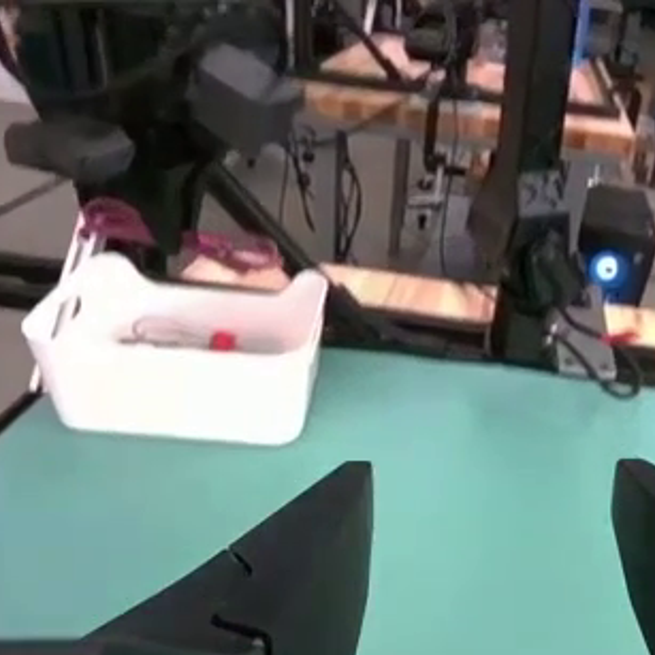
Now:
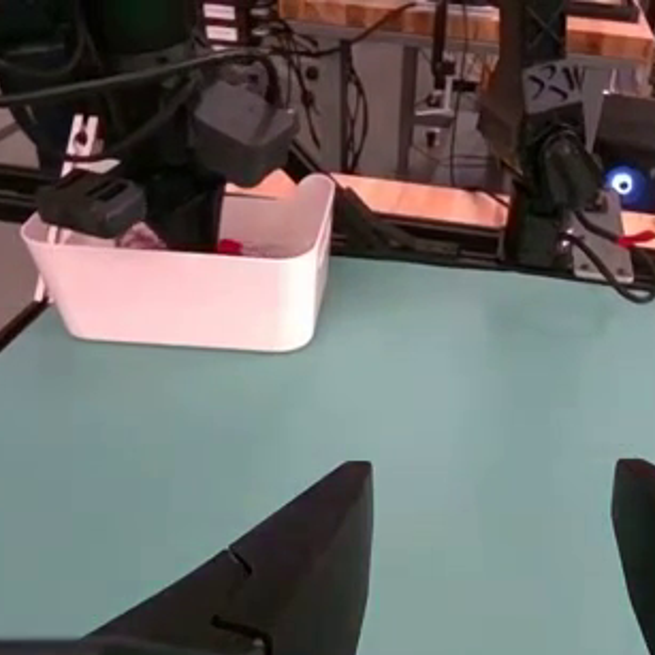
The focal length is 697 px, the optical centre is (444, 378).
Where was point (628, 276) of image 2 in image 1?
[610, 371]
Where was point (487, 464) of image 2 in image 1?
[472, 562]
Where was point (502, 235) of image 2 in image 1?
[488, 330]
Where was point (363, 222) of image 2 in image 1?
[354, 317]
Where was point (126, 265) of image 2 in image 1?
[123, 359]
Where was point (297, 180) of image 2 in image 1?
[291, 277]
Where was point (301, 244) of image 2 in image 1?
[294, 340]
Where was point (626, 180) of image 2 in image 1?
[610, 264]
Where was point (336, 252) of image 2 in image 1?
[326, 345]
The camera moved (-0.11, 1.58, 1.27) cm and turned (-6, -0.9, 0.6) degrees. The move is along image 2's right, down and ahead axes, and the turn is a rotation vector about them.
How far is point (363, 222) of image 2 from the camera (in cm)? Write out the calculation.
Match in image 1: (354, 317)
Lens distortion: small
Without the rotation = (354, 317) rotated by (6, 0.9, -0.6) degrees = (363, 244)
Shift in y = 244 - 222 = 22 px
Pixels from centre = 244 - 378 = -134 px
Depth = (focal length * move down - pixels from centre * move ahead) / shift = (697 * 1.58 - (-134) * 1.27) / 22 = (1101.26 - (-170.18)) / 22 = 1271.44 / 22 = 57.8 cm
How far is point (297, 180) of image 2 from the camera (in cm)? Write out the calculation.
Match in image 1: (291, 277)
Lens distortion: small
Without the rotation = (291, 277) rotated by (6, 0.9, -0.6) degrees = (298, 203)
Shift in y = 203 - 180 = 23 px
Pixels from centre = 203 - 378 = -175 px
Depth = (focal length * move down - pixels from centre * move ahead) / shift = (697 * 1.58 - (-175) * 1.27) / 23 = (1101.26 - (-222.25)) / 23 = 1323.51 / 23 = 57.5 cm
